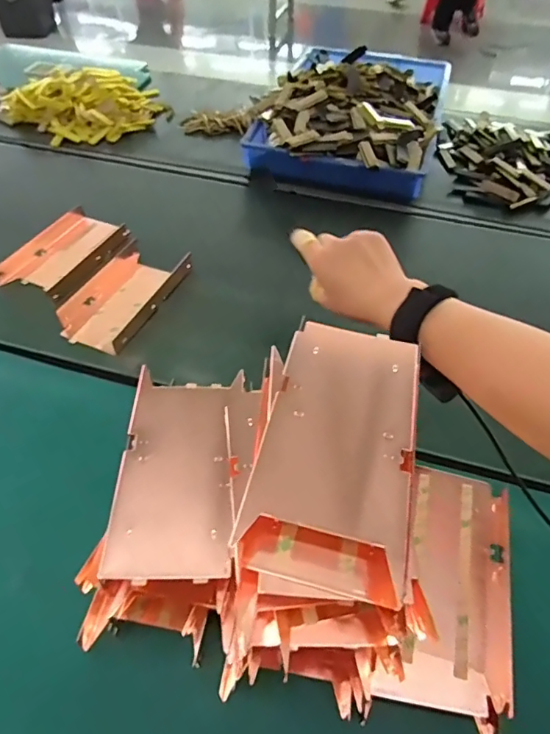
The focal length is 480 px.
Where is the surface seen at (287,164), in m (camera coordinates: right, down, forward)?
(0.019, -0.298, 0.709)

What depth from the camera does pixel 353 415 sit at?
0.28 m

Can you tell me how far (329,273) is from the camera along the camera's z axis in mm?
421

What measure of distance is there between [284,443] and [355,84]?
0.71 metres

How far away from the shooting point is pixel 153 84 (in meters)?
0.94

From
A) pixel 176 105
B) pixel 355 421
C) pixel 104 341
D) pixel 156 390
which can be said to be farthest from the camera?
pixel 176 105

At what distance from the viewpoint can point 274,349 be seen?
1.134ft

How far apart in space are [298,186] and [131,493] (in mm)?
550

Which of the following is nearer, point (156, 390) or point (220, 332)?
point (156, 390)

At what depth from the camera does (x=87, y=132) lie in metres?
0.81

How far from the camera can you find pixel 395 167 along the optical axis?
68.8 centimetres

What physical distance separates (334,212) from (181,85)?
1.477ft

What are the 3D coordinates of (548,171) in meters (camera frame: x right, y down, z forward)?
(0.414, -0.295, 0.728)

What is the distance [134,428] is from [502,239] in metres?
0.57

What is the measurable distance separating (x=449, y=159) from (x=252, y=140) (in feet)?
1.05

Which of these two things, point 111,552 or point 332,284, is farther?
point 332,284

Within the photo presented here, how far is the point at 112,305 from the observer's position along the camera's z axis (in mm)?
576

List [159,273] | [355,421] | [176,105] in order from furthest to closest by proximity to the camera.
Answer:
[176,105] > [159,273] > [355,421]

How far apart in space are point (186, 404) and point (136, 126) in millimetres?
657

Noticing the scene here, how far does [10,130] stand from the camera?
820 mm

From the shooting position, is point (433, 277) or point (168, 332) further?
point (433, 277)

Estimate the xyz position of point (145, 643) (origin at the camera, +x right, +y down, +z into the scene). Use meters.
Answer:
(-0.095, 0.204, 0.355)

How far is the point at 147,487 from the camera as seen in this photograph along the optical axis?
0.32m
